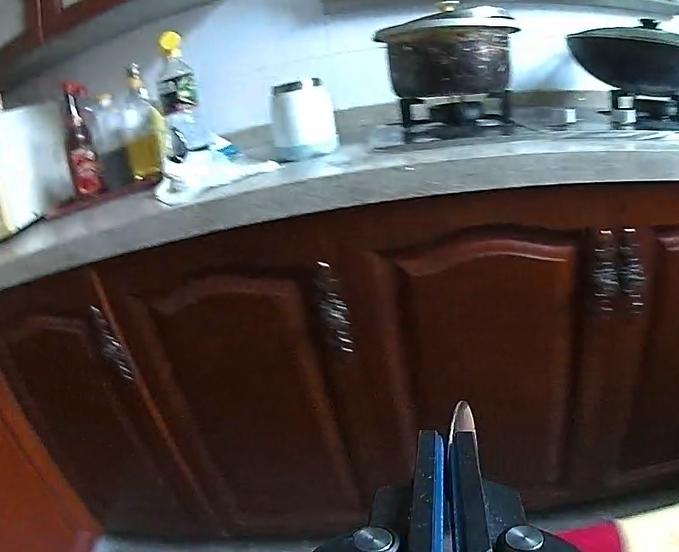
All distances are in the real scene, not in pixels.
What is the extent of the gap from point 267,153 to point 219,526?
0.777m

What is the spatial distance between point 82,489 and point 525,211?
3.657ft

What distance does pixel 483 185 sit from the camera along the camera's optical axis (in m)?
0.567

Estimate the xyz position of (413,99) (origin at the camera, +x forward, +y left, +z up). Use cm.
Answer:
(81.2, -12.1, 32.1)

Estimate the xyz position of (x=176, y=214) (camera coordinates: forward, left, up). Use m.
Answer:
(0.630, 0.228, 0.087)

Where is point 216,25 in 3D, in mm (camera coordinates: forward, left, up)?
(1047, 331, 621)

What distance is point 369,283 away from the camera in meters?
0.661

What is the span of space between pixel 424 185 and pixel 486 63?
27.7 centimetres

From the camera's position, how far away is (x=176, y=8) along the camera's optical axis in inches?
38.64

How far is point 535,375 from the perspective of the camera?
69.5 centimetres

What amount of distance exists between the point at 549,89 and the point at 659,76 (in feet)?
1.277

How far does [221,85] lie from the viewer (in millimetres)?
1108

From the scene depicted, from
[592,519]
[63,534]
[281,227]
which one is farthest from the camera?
[63,534]

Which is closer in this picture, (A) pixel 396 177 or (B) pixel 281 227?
(A) pixel 396 177

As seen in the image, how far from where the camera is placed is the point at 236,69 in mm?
1088

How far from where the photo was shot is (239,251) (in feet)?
2.163

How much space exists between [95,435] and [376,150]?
2.511ft

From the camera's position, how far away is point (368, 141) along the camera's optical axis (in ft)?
2.565

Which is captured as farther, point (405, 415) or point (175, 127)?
point (175, 127)

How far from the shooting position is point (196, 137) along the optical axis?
2.804 feet

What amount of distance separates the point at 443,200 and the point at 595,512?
75.5 centimetres

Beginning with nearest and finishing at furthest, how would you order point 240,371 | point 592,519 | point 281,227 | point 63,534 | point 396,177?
point 396,177 → point 281,227 → point 240,371 → point 592,519 → point 63,534
